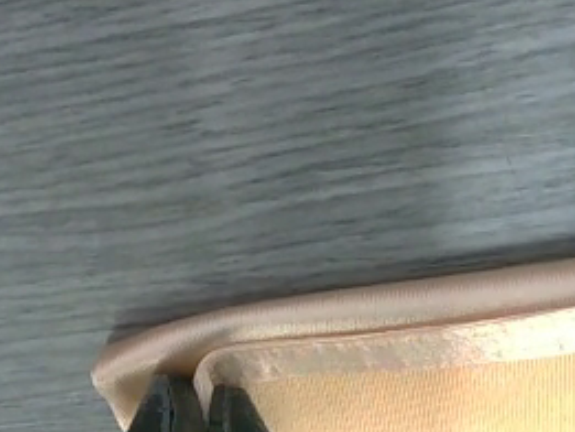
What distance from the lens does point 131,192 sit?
14.2cm

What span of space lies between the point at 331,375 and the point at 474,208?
3.7 cm

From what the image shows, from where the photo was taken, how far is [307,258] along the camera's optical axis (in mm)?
144

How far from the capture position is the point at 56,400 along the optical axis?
156mm

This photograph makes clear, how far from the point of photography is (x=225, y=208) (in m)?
0.142

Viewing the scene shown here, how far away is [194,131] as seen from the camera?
138mm

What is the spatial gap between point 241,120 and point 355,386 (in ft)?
0.164

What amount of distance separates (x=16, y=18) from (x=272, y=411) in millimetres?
78

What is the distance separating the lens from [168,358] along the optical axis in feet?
0.484

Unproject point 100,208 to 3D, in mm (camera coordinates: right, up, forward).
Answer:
(-31, 1, 143)

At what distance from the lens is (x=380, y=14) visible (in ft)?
0.429

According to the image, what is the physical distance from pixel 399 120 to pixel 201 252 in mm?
39

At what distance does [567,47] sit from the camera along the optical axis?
0.131 meters

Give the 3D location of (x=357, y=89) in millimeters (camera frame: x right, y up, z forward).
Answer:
(10, 19, 134)

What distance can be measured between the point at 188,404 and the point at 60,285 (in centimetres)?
3.5

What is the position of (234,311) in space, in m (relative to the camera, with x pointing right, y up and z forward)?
(-0.009, -0.016, 0.146)

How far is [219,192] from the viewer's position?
0.463 feet

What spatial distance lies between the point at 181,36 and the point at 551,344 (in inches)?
3.06
